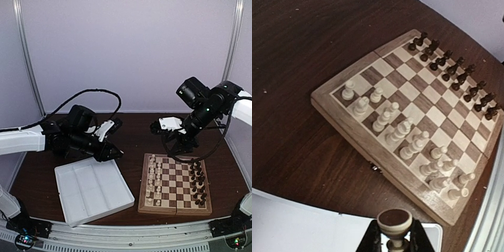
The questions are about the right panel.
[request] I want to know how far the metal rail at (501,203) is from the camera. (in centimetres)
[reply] about 32.0 cm
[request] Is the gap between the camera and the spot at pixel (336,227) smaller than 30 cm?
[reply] yes
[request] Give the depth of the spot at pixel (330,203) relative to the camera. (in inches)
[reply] about 9.9 in
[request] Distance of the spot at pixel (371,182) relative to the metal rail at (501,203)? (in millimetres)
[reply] about 262 mm
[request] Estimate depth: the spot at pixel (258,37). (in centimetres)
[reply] about 32.2 cm
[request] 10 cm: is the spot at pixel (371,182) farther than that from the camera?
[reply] yes
